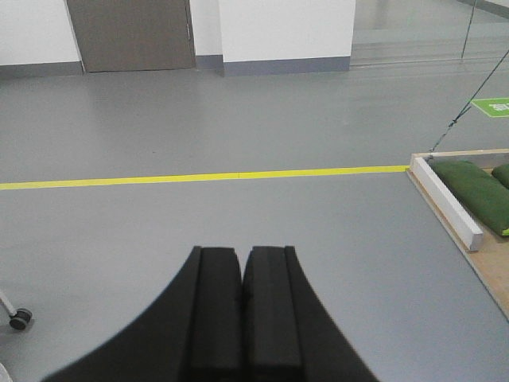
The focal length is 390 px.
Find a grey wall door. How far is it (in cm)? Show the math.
Location: (131, 32)
Edges: (75, 36), (192, 36)
Size in the image = 192 − 75 = 117 px
Actual size ≈ 92.7 cm
Depth = focal length × actual size / size in the image = 390 × 92.7 / 117 = 309.0 cm
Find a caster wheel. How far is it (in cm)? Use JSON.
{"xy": [20, 318], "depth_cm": 114.2}
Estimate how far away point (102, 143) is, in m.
2.172
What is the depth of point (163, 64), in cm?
323.2
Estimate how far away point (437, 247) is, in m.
1.363
